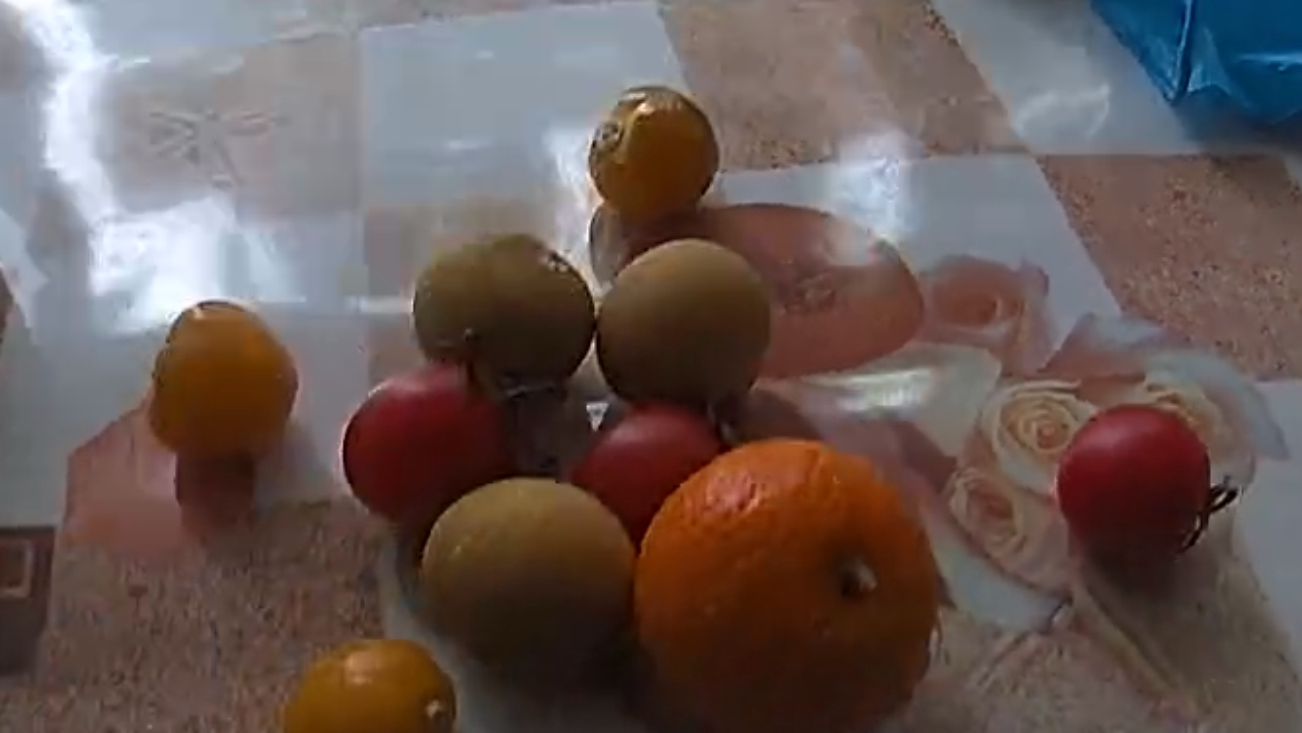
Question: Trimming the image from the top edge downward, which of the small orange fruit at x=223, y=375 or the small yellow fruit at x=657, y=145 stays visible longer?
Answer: The small orange fruit.

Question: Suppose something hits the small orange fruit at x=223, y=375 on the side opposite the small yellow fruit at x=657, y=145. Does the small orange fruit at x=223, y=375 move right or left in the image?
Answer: Right.

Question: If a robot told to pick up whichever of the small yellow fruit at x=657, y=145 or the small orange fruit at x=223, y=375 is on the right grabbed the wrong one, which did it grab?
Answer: The small orange fruit.

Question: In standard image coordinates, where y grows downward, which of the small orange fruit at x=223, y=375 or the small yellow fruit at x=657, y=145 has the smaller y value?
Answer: The small yellow fruit.

